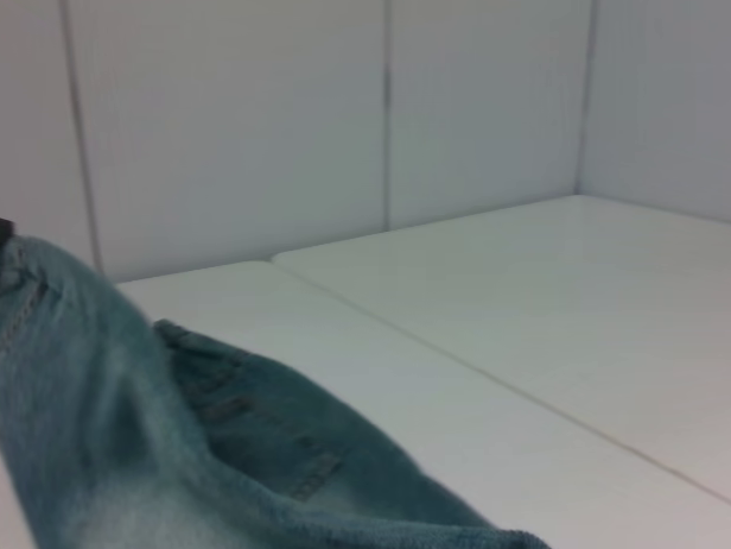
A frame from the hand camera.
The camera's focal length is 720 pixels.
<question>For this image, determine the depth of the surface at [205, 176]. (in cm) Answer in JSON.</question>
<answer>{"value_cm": 79.2}</answer>
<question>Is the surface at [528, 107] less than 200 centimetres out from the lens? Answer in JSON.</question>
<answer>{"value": true}</answer>
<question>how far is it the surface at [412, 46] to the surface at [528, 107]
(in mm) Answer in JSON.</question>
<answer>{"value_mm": 246}</answer>
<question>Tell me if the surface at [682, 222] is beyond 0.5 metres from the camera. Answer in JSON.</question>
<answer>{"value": true}</answer>
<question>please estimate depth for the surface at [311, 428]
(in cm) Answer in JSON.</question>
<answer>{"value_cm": 46.6}</answer>
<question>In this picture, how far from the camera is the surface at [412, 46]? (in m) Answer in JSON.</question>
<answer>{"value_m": 0.869}</answer>
